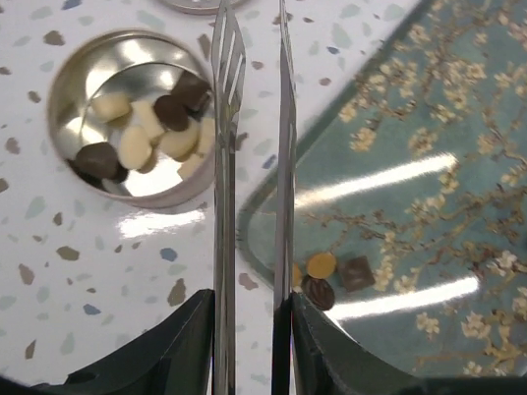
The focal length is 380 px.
Operator: Would taping a card over the left half of the image leave the tray at [444, 157] mostly uncovered?
Robot: Yes.
Operator: Which side of the tray at [444, 157] would you tap to send it away from the middle of the picture, left or right?
Robot: Left.
